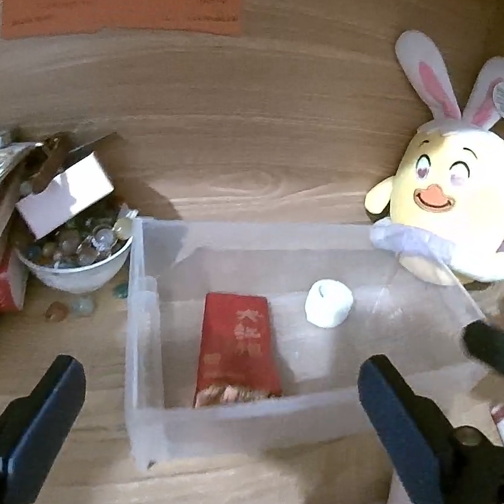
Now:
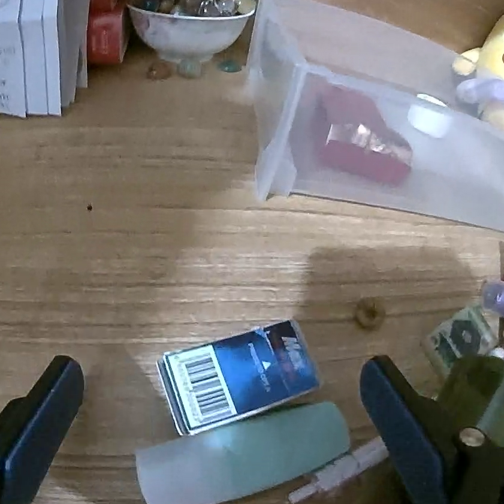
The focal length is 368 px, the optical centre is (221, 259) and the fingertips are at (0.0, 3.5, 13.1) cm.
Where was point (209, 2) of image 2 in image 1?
[86, 242]
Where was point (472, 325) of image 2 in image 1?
out of view
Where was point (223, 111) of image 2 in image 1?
[112, 362]
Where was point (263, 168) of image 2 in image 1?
[139, 442]
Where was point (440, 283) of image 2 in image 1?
out of view
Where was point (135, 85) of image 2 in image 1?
[37, 330]
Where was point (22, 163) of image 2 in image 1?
out of view
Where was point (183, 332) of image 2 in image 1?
out of view
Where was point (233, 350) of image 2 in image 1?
out of view
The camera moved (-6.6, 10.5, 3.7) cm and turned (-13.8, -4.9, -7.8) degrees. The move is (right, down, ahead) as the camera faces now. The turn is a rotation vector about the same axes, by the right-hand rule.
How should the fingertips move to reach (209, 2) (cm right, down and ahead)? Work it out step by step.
In image 1: (86, 242)
Lens distortion: too large to triangulate
Depth by eye ≈ 23.2 cm
Right of the camera ≈ -0.9 cm
Down from the camera ≈ -19.7 cm
From the fingertips = (right, down, depth) − fingertips = (-0.9, -19.7, 23.2) − (0.0, 3.5, 13.1) = (-0.9, -23.2, 10.1) cm
Between the fingers? no
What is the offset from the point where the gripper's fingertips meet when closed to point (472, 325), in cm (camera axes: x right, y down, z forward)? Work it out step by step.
In image 1: out of view, so can't triangulate
Depth by eye ≈ 14.5 cm
Right of the camera ≈ 12.1 cm
Down from the camera ≈ 3.2 cm
From the fingertips = (right, down, depth) − fingertips = (12.1, 3.2, 14.5) − (0.0, 3.5, 13.1) = (12.1, -0.3, 1.4) cm
Between the fingers? no
